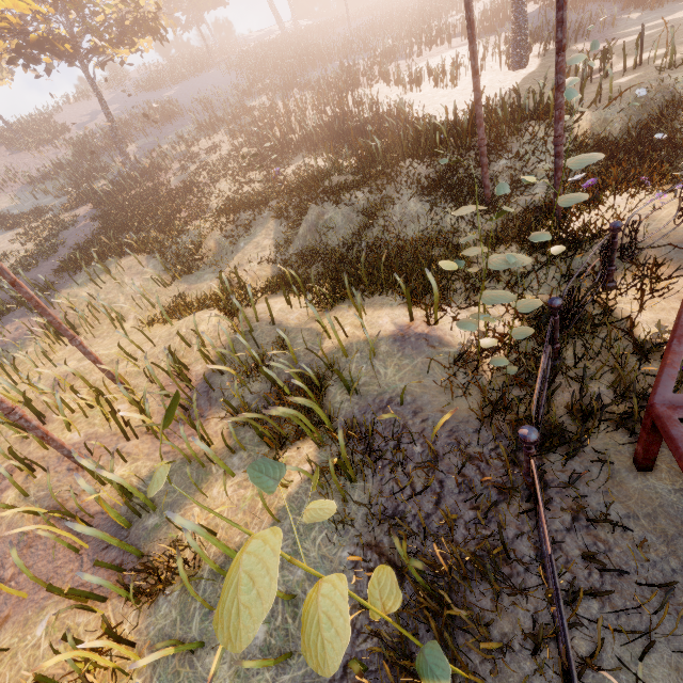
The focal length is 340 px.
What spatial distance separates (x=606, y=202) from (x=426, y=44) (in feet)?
88.3

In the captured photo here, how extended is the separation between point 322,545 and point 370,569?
584mm

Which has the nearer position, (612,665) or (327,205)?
(612,665)

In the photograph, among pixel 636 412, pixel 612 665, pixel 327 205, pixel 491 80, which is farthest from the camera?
pixel 491 80

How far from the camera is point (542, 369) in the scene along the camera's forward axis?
3486 millimetres

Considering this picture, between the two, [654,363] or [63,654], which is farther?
[654,363]

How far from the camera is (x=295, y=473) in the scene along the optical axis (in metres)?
4.75

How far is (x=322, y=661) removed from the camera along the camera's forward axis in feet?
5.73

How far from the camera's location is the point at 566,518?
10.5 feet

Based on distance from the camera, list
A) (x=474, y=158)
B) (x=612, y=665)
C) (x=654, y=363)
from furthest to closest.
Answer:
(x=474, y=158), (x=654, y=363), (x=612, y=665)

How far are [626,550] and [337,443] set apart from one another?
3169 mm

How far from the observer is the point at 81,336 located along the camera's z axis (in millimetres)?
11875

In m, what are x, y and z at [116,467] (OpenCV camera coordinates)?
(-3.96, 2.23, 6.02)

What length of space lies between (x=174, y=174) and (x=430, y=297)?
20.9 meters

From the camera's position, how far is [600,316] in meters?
5.16

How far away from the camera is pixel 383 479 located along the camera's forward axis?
4.21m

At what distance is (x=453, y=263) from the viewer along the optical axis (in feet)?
14.0

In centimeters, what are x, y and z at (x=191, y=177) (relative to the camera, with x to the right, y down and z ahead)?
(-881, -962, 2006)

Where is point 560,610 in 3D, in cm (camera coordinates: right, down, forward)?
(134, 165, 209)

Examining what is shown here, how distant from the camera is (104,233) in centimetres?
1711

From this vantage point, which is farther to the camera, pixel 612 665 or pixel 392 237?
pixel 392 237

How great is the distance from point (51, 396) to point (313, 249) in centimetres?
781

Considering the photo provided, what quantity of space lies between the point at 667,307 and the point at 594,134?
702cm
